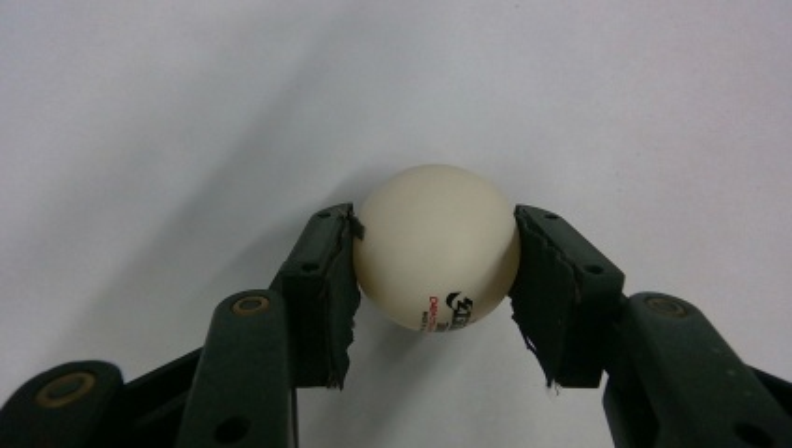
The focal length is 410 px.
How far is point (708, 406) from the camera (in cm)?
4.5
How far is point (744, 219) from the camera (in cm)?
13.1
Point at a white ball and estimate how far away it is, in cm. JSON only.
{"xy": [436, 254], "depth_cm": 7.3}
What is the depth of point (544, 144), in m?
0.128
